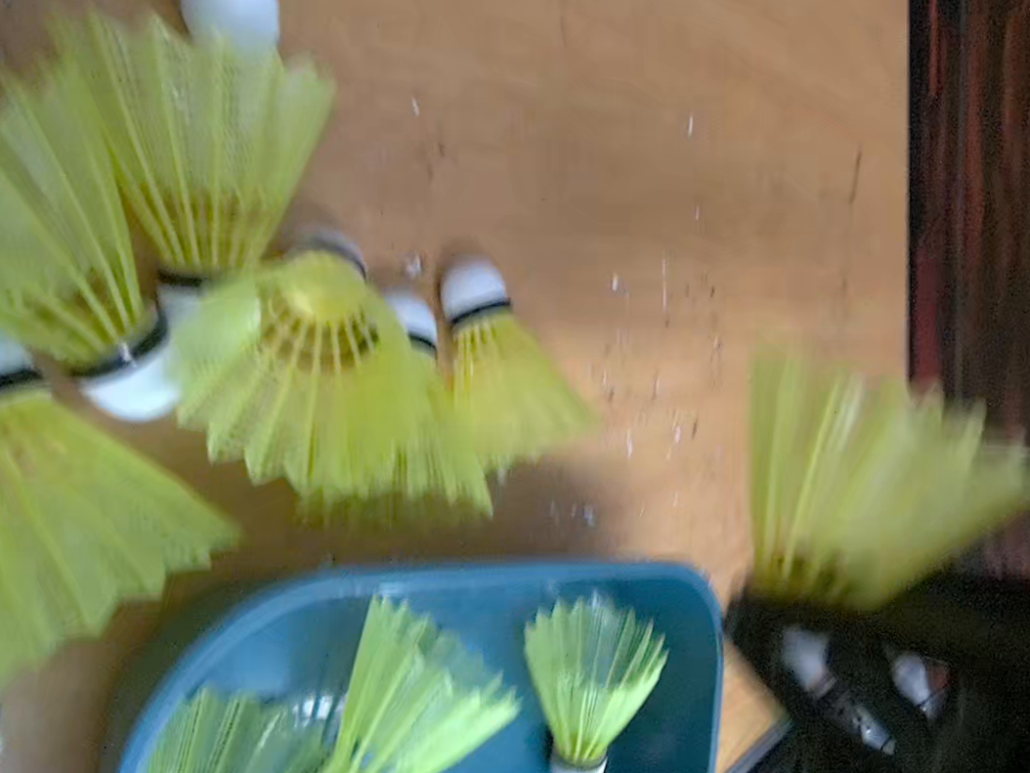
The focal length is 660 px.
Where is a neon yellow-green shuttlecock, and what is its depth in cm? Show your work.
Location: (883, 484)
Edges: (871, 607), (908, 387)
Size in the image = √((908 − 871)² + (607 − 387)²) = 223 px
Actual size ≈ 4.8 cm
Depth = focal length × actual size / size in the image = 660 × 4.8 / 223 = 14.2 cm
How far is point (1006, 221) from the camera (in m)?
0.63
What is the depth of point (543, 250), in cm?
31.4
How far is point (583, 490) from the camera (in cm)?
34.4
